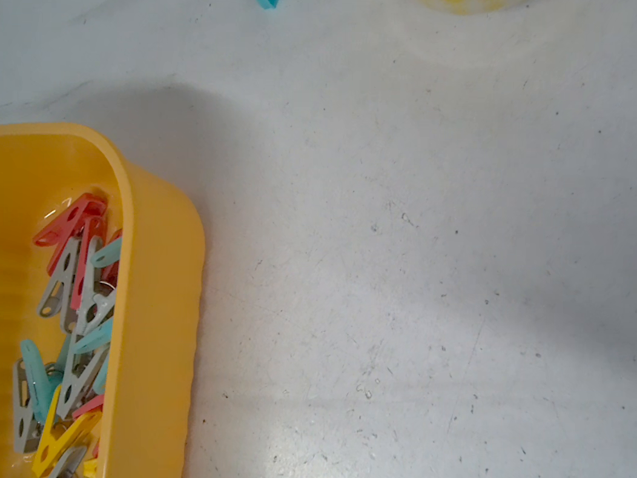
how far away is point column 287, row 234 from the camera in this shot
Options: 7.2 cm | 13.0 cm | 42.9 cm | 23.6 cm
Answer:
23.6 cm
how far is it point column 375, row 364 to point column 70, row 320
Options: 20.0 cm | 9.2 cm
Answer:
20.0 cm
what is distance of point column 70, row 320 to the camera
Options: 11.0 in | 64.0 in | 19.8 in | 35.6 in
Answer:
11.0 in
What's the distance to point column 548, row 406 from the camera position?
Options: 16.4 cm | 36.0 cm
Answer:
16.4 cm
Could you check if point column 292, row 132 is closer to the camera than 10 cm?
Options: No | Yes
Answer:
No
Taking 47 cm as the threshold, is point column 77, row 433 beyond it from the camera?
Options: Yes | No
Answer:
No
